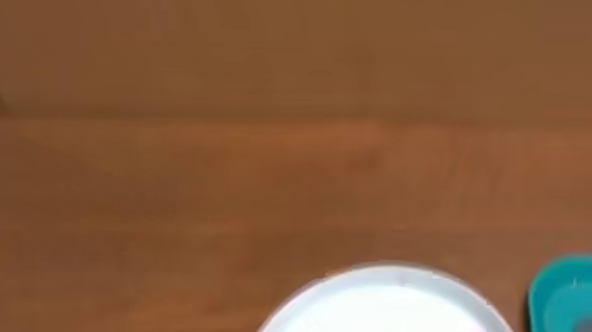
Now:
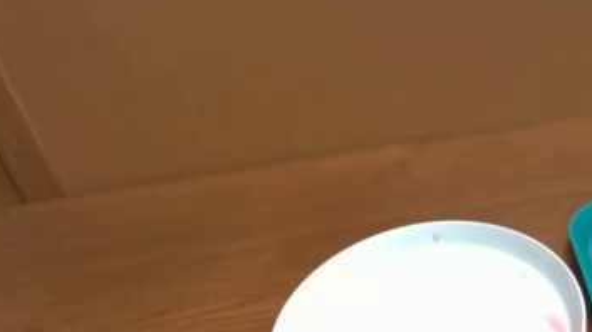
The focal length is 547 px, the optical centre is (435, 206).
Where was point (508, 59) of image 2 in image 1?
[503, 59]
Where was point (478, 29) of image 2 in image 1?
[477, 24]
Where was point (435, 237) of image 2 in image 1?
[400, 281]
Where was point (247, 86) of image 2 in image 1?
[220, 37]
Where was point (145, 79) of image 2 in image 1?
[103, 10]
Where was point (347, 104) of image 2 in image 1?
[327, 74]
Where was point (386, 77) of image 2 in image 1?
[372, 55]
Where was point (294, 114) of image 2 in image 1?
[268, 74]
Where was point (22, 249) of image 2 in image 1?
out of view
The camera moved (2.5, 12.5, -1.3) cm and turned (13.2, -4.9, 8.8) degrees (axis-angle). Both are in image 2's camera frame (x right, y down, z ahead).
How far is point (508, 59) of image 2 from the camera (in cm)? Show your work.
Match in image 1: (503, 59)
Lens distortion: small
Corrected for the turn = (503, 59) rotated by (-13.2, 4.9, -8.8) degrees = (534, 175)
Disparity in y = 175 - 59 = 116 px
Pixels from centre = 175 - 206 = -31 px
Depth = (focal length * move down - pixels from centre * move ahead) / disparity = (547 * 12.5 - (-31) * (-1.3)) / 116 = (6837.5 - 40.3) / 116 = 6797.2 / 116 = 58.6 cm
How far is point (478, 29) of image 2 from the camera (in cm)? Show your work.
Match in image 1: (477, 24)
Lens distortion: small
Corrected for the turn = (477, 24) rotated by (-13.2, 4.9, -8.8) degrees = (503, 147)
Disparity in y = 147 - 29 = 118 px
Pixels from centre = 147 - 206 = -59 px
Depth = (focal length * move down - pixels from centre * move ahead) / disparity = (547 * 12.5 - (-59) * (-1.3)) / 118 = (6837.5 - 76.7) / 118 = 6760.8 / 118 = 57.3 cm
